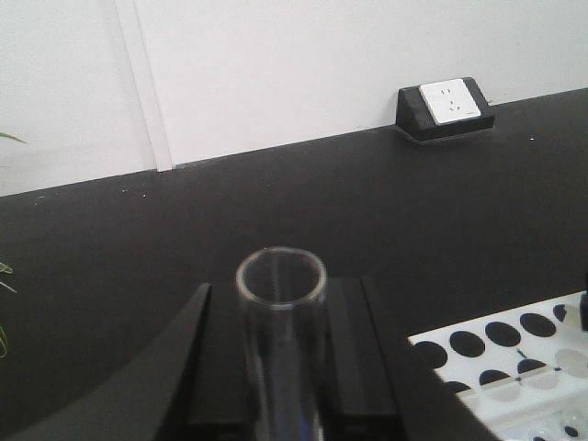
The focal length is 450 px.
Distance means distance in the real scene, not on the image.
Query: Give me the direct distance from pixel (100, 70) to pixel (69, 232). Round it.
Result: 24 cm.
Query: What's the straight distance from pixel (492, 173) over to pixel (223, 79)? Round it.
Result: 44 cm.
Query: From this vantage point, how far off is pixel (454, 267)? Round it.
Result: 52 cm.
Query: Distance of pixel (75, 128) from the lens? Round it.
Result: 70 cm.
